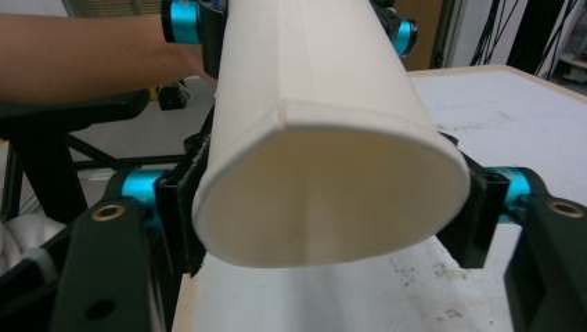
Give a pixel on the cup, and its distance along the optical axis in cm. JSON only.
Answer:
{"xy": [326, 187], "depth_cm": 7.3}

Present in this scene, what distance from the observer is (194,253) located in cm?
8.9

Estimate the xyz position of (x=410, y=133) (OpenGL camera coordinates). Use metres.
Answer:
(0.025, 0.007, -0.064)

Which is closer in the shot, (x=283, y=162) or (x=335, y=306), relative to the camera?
(x=283, y=162)

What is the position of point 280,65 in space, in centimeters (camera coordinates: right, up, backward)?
(-0.3, 2.3, -6.9)

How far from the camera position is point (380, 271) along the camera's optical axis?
210 millimetres

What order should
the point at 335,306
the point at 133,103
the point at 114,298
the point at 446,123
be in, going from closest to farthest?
the point at 114,298 → the point at 335,306 → the point at 133,103 → the point at 446,123

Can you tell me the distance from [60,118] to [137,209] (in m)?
0.326

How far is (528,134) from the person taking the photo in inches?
13.98

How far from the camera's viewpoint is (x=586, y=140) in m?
0.338

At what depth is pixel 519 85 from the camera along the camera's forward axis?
19.20 inches

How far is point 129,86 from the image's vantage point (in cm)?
30.6

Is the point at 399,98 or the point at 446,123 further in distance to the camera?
the point at 446,123

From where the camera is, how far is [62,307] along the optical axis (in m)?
0.051

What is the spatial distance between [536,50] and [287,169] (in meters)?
1.540

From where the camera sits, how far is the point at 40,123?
1.047ft

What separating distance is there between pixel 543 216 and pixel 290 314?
15.6 cm

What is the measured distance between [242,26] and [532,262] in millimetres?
99
